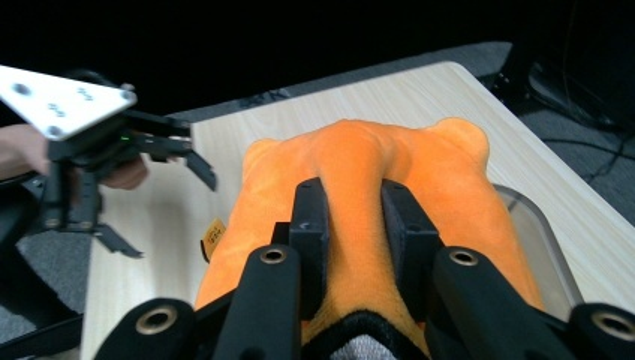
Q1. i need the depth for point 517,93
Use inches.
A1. 58.3 inches

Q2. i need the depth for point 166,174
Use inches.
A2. 17.5 inches

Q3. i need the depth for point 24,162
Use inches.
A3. 12.6 inches

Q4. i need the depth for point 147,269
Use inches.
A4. 14.2 inches

